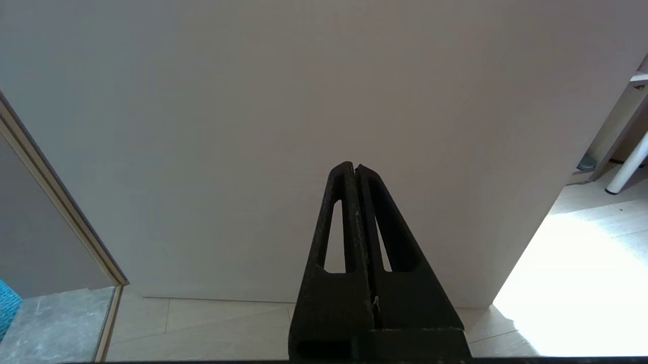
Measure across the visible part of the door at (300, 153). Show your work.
Physical size ≈ 93.4 cm
Edges: (45, 153), (581, 153)
Size in pixels = 581 − 45 = 536 px
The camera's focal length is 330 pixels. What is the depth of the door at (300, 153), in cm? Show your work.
Distance = focal length × physical size ÷ size in pixels = 330 × 93.4 ÷ 536 = 57.5 cm
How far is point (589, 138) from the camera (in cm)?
52.9
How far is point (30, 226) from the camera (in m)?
0.716
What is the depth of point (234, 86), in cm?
48.9
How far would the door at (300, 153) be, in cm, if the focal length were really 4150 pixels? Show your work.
Distance = focal length × physical size ÷ size in pixels = 4150 × 93.4 ÷ 536 = 723.2 cm
